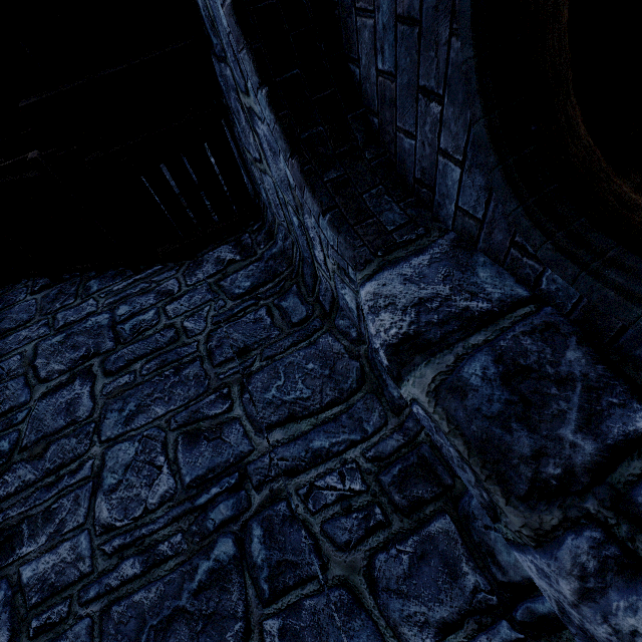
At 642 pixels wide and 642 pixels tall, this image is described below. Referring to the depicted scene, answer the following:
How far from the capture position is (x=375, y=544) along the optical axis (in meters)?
2.40

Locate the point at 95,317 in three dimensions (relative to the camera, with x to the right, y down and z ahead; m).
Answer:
(-3.13, -0.05, 4.46)

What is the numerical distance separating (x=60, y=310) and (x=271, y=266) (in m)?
3.20

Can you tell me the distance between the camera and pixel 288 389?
327 centimetres

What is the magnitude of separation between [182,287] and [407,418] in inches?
137

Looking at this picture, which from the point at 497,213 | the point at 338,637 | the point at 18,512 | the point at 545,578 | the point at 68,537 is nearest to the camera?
the point at 545,578

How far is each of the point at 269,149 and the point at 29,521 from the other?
4053 millimetres

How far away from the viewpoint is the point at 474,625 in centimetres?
206

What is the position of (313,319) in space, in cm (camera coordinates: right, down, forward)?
(-9, -2, 365)

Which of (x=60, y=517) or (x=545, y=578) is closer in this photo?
(x=545, y=578)

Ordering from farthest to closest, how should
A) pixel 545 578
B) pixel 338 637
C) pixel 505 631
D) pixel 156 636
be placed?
pixel 156 636 → pixel 338 637 → pixel 505 631 → pixel 545 578

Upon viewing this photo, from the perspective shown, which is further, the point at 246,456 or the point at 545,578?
the point at 246,456

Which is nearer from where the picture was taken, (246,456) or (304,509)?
(304,509)

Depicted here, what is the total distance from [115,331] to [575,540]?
15.7ft

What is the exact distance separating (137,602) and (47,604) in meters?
0.80

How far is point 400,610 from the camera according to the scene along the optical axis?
217 cm

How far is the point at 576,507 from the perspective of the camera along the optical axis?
106 centimetres

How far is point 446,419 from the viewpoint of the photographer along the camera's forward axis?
1354 mm

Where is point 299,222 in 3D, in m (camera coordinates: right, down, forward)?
(-0.21, -0.96, 3.11)

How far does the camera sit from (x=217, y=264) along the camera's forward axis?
4.63 meters

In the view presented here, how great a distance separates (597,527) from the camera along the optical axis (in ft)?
3.34

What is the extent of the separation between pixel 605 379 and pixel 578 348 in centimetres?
15

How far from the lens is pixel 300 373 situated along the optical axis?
11.0 ft
